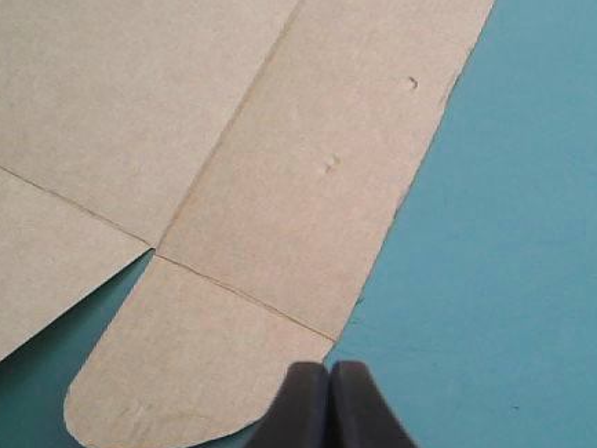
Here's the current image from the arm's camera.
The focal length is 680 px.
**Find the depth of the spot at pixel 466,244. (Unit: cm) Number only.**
33.1

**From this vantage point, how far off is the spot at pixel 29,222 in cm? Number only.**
31.5

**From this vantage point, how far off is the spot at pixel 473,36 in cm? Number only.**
37.8

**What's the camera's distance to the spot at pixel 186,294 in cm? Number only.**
30.9

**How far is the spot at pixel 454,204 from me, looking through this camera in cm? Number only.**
33.8

